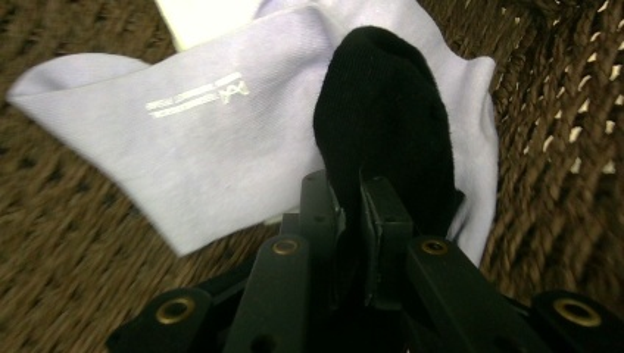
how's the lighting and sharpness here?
dim and somewhat blurry

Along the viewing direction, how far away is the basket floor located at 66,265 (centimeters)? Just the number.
14.3

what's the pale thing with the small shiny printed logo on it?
a piece of fabric, maybe a sock

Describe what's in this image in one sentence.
A dark gripper is closed on a black piece of fabric, with pale lilac-white cloth items lying behind it on a brown woven surface.

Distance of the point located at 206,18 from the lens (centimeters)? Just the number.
14.3

